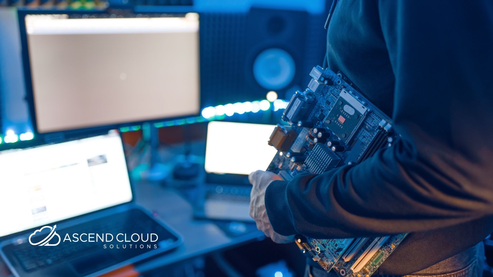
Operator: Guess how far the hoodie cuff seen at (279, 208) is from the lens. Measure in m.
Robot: 0.968 meters
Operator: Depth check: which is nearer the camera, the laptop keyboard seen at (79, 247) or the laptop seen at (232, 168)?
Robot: The laptop keyboard
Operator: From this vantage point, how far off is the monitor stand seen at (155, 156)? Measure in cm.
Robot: 161.6 centimeters
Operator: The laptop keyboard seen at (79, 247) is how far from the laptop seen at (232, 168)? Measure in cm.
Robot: 47.3 centimeters
